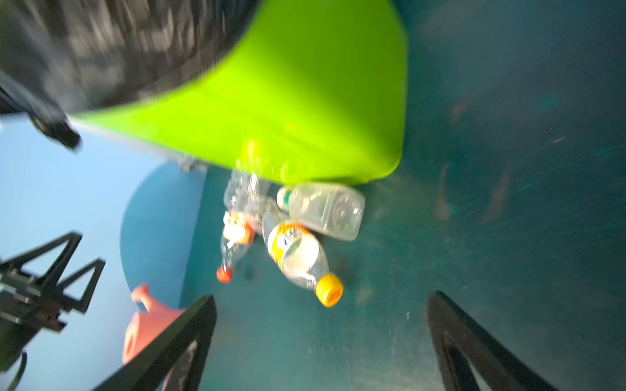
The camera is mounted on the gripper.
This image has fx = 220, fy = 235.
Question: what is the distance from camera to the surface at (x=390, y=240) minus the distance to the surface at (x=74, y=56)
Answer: ~5.4 inches

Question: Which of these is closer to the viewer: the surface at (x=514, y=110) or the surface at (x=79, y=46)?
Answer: the surface at (x=79, y=46)

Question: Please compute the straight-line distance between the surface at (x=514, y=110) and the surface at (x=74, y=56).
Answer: ~13.1 inches

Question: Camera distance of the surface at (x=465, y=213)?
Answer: ~8.3 inches

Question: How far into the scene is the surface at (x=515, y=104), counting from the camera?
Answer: ~8.2 inches

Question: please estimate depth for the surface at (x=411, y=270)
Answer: ~9.1 inches

